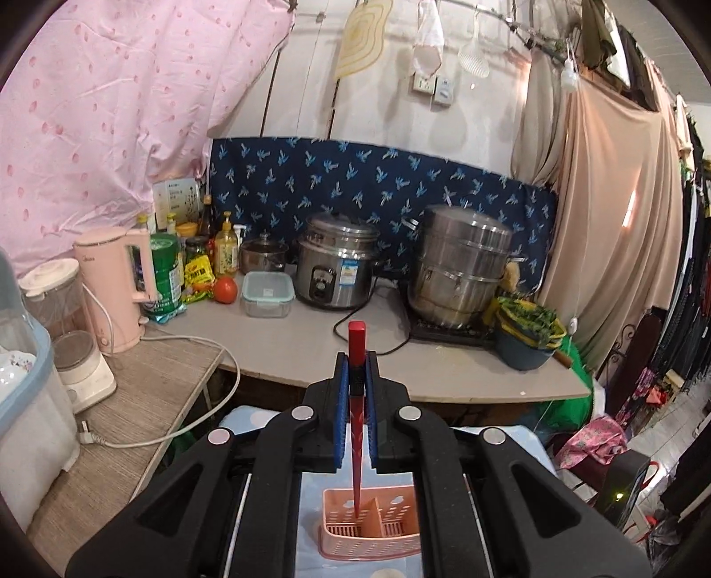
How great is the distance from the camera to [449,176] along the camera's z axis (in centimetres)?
91.7

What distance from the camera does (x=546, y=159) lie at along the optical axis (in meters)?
0.85

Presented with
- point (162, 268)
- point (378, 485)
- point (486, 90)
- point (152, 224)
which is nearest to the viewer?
point (378, 485)

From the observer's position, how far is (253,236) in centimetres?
104.8

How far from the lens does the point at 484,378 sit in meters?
0.63

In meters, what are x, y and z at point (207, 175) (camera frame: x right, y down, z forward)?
(-0.612, -0.462, 0.934)

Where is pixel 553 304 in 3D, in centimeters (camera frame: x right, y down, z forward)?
(83.7, 6.7, 94.1)

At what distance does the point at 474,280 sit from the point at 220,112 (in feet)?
3.45

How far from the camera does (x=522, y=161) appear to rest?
943 mm

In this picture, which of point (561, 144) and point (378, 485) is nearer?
point (378, 485)

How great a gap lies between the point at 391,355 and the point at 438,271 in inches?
9.84

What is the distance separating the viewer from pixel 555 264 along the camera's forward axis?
897 mm

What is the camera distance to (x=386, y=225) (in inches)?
39.89

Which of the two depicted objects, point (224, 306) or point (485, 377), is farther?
point (224, 306)

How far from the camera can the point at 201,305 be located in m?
0.71

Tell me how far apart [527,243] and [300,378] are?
3.150 ft

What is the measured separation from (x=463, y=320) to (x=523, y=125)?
36.74 inches

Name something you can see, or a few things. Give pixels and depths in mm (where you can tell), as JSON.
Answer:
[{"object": "red chopstick", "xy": [356, 400], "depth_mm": 118}, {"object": "pink utensil caddy", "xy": [371, 529]}]
